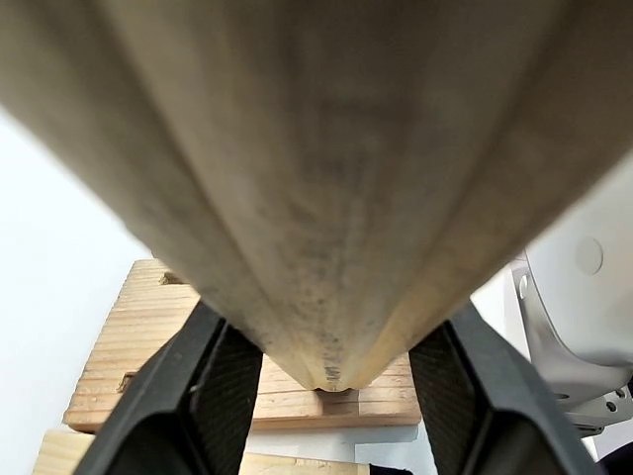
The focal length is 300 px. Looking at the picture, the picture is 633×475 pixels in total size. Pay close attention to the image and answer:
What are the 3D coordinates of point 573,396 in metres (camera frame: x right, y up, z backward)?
(0.193, -0.109, -0.231)

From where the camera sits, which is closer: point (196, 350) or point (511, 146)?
point (511, 146)

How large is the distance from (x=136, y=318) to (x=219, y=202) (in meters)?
0.195

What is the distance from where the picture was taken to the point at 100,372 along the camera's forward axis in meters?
0.186

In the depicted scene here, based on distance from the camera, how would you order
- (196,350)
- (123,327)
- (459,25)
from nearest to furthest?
(459,25)
(196,350)
(123,327)

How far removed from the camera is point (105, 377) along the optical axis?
0.607 ft

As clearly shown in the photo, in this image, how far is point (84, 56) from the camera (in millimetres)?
29

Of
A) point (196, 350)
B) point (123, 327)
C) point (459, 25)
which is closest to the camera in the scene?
point (459, 25)

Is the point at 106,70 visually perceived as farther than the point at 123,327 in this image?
No

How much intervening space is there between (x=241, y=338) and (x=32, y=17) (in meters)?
0.060

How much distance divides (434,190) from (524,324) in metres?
0.275

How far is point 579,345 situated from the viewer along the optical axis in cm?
20.6

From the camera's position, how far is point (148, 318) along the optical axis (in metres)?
0.193

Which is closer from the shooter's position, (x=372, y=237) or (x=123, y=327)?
(x=372, y=237)

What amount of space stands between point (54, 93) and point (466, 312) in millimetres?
77

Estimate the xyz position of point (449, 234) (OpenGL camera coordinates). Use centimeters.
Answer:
(1.8, 0.3, -4.2)

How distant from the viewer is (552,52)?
0.088 feet

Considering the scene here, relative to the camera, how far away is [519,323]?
25.7 centimetres

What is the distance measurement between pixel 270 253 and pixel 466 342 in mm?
44

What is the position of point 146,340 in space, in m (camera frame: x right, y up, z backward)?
(-0.109, -0.052, -0.183)

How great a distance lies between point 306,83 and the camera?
2.9 centimetres

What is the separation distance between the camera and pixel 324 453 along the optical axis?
0.622ft
